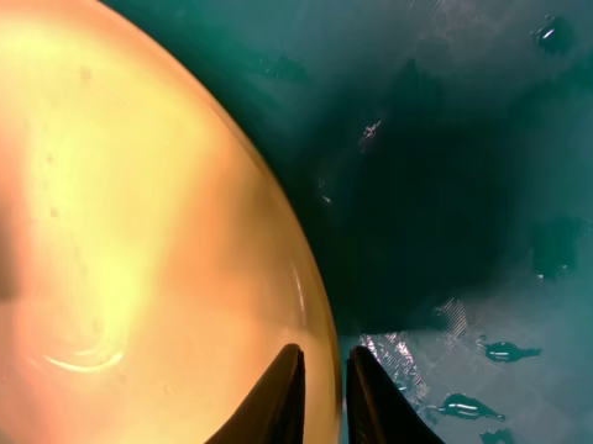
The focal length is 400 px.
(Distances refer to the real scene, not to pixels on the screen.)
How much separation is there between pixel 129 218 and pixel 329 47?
0.237 ft

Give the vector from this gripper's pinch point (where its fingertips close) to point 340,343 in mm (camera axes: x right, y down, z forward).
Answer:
(6, -1, 16)

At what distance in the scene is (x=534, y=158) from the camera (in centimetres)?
8.5

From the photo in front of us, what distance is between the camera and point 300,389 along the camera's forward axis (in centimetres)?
8.5

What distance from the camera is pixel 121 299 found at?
12.6 cm

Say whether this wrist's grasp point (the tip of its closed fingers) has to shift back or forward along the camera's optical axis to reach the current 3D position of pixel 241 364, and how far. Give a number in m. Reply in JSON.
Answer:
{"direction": "forward", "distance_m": 0.025}

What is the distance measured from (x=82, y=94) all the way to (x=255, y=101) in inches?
1.90

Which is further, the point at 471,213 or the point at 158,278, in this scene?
the point at 158,278

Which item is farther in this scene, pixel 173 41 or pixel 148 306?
pixel 148 306

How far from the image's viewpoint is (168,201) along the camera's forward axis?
0.11 meters

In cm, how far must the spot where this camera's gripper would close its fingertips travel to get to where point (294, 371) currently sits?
1.5

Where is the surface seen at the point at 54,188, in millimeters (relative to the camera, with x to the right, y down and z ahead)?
(-70, -10, 121)

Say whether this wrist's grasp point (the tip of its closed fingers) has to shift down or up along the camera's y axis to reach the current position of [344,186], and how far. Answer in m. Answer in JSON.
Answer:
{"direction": "up", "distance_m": 0.043}

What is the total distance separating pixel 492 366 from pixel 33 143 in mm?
140

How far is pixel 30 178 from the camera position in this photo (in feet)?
0.40

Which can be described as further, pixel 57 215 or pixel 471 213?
pixel 57 215

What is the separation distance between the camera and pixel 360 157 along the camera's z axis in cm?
9.6

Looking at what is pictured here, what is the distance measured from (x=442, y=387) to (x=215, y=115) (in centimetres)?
9.4

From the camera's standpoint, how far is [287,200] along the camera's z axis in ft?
0.34

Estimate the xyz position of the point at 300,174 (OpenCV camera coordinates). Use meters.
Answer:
(0.001, -0.012, 0.101)

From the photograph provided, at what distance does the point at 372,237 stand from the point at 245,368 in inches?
2.19

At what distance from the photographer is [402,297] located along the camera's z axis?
10.2 cm

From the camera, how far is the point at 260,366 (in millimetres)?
118

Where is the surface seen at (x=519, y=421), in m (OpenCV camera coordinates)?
(0.060, 0.054, 0.103)
